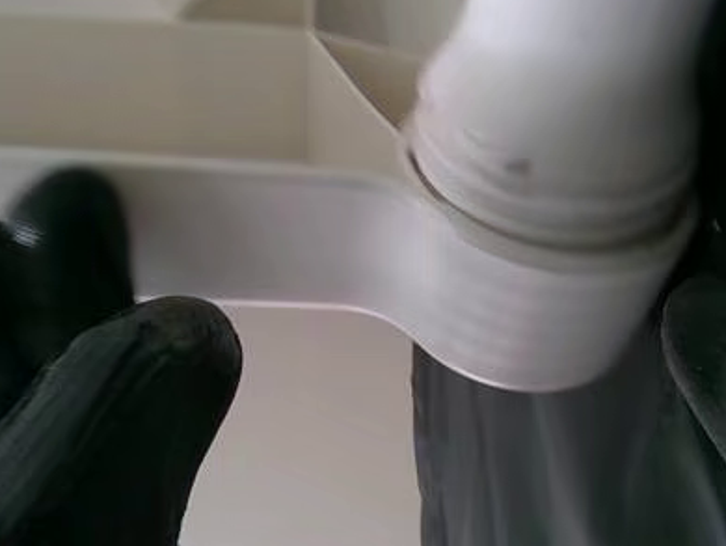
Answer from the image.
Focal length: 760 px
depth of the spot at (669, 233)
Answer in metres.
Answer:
0.100 metres
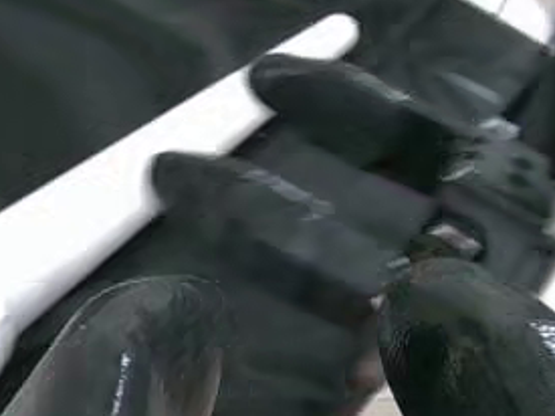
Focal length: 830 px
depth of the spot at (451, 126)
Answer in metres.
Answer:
0.249 metres
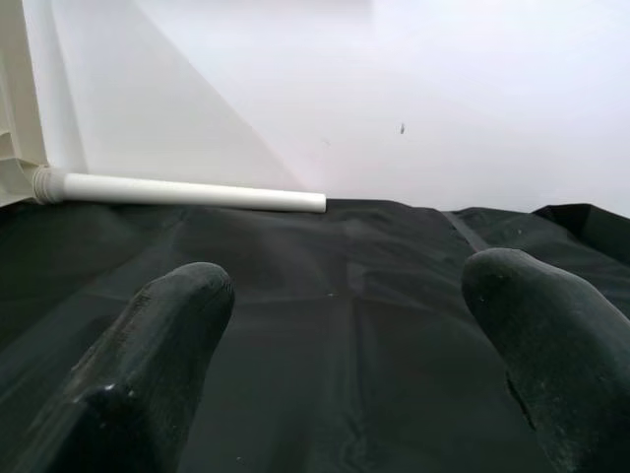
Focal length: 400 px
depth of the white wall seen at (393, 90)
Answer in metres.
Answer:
0.558 metres
